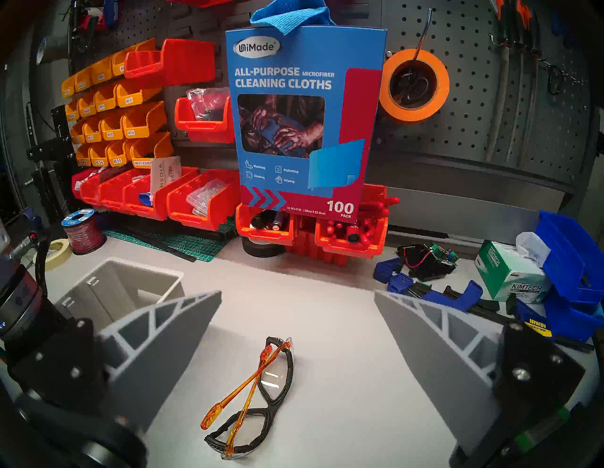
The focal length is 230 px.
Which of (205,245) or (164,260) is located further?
(205,245)

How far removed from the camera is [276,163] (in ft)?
1.015

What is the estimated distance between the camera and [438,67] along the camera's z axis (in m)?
0.303

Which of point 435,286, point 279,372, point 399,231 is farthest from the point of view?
point 399,231

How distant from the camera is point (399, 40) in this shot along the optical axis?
0.330 m

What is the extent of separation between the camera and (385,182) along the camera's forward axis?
1.540 ft

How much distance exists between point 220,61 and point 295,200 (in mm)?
356

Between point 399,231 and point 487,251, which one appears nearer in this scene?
point 487,251

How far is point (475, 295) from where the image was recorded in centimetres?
36.0

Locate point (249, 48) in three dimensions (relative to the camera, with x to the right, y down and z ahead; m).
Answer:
(-0.055, -0.209, 0.236)

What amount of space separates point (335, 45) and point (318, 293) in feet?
1.202

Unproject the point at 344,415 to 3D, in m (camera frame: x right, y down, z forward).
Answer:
(0.055, 0.219, 0.247)

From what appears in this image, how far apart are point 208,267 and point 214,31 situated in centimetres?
48.9

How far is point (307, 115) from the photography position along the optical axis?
0.264m

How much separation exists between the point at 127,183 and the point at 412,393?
0.732 metres

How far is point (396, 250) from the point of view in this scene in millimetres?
527

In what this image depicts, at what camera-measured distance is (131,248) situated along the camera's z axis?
0.530 m

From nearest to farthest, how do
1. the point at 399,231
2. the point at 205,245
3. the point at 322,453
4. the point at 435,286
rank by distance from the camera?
the point at 322,453
the point at 435,286
the point at 205,245
the point at 399,231

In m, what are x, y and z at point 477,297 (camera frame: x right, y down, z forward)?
(0.311, 0.114, 0.357)

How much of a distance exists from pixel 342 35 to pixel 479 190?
397 mm

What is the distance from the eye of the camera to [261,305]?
0.392m

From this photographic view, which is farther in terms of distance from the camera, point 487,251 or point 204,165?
point 204,165

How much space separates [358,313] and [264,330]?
0.157 metres
